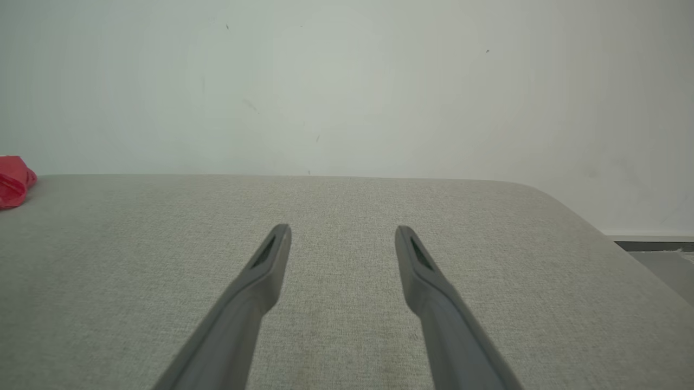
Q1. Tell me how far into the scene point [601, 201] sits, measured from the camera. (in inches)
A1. Approx. 28.5 inches

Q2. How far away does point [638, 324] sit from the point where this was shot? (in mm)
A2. Approx. 205 millimetres

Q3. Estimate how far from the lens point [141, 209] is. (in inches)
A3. Approx. 13.8 inches

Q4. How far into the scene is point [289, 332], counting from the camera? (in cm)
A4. Approx. 18.8 centimetres

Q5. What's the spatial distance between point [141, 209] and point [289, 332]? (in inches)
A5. Approx. 11.6 inches

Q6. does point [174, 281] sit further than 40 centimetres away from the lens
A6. No

